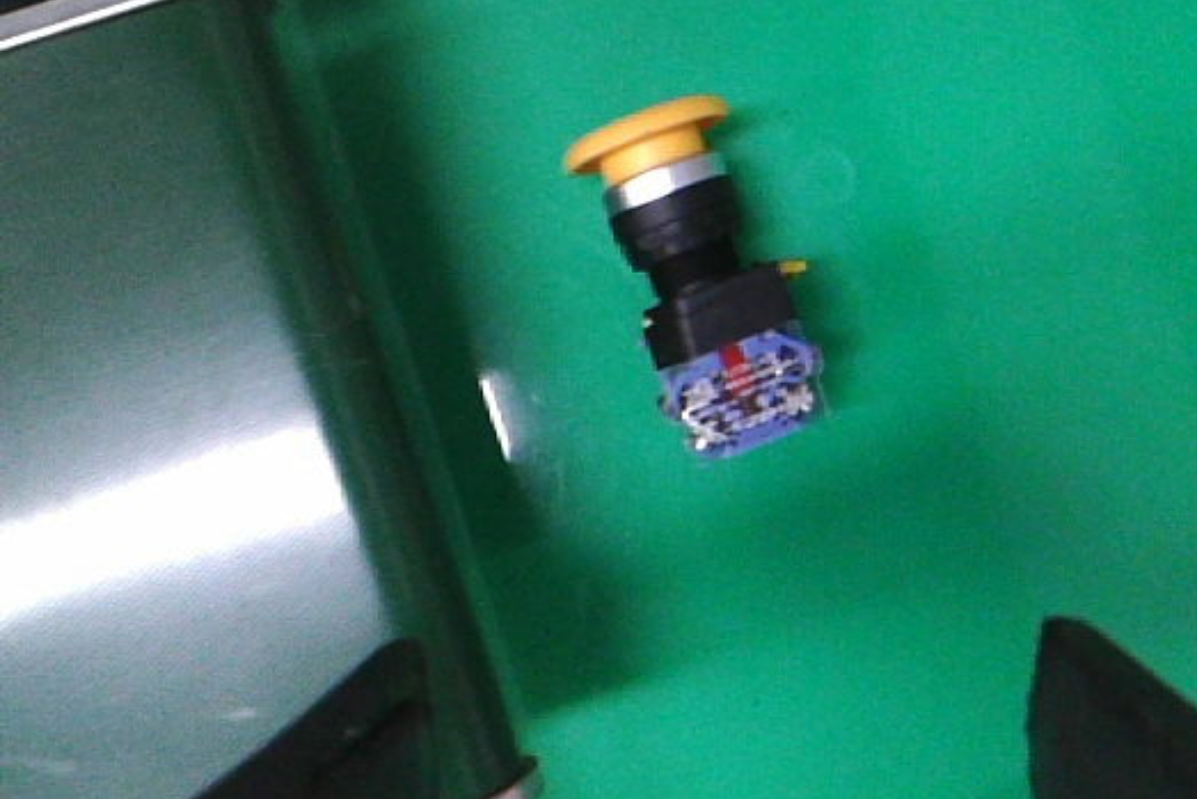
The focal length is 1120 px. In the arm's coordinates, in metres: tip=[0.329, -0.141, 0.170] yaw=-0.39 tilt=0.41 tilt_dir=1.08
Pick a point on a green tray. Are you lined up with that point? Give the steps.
Green tray: at (1099, 232)
Spot straight below the gripper: (719, 576)
Error right in the image: about 0.095 m
Error up in the image: about 0.082 m
Image right, in the arm's axes = (cos(yaw), sin(yaw)) = (cos(-0.39), sin(-0.39)) = (0.925, -0.380)
Image up, in the arm's axes = (-sin(yaw), cos(yaw)) = (0.380, 0.925)
Move = error right * image right + error up * image up = 0.095 * (0.925, -0.380) + 0.082 * (0.380, 0.925) = (0.119, 0.040) m
New position = tip + move = (0.329, -0.141) + (0.119, 0.040) = (0.448, -0.101) m
Length of the move = sqrt(0.119^2 + 0.040^2) = 0.126 m
Lined up (within 0.02 m)? 0.126 >= 0.02, so no
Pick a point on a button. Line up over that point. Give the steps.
Button: at (692, 278)
Spot straight below the gripper: (719, 576)
Error right in the image: about -0.005 m
Error up in the image: about 0.067 m
Image right, in the arm's axes = (cos(yaw), sin(yaw)) = (cos(-0.39), sin(-0.39)) = (0.925, -0.380)
Image up, in the arm's axes = (-sin(yaw), cos(yaw)) = (0.380, 0.925)
Move = error right * image right + error up * image up = -0.005 * (0.925, -0.380) + 0.067 * (0.380, 0.925) = (0.021, 0.064) m
New position = tip + move = (0.329, -0.141) + (0.021, 0.064) = (0.350, -0.077) m
Length of the move = sqrt(0.021^2 + 0.064^2) = 0.067 m
Lined up already (within 0.02 m)? 0.067 >= 0.02, so no
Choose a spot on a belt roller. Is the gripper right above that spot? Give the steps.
Belt roller: at (161, 394)
Spot straight below the gripper: (719, 576)
Error right in the image: about -0.098 m
Error up in the image: about 0.041 m
Image right, in the arm's axes = (cos(yaw), sin(yaw)) = (cos(-0.39), sin(-0.39)) = (0.925, -0.380)
Image up, in the arm's axes = (-sin(yaw), cos(yaw)) = (0.380, 0.925)
Move = error right * image right + error up * image up = -0.098 * (0.925, -0.380) + 0.041 * (0.380, 0.925) = (-0.075, 0.075) m
New position = tip + move = (0.329, -0.141) + (-0.075, 0.075) = (0.254, -0.066) m
Length of the move = sqrt((-0.075)^2 + 0.075^2) = 0.106 m
Lined up (within 0.02 m)? 0.106 >= 0.02, so no
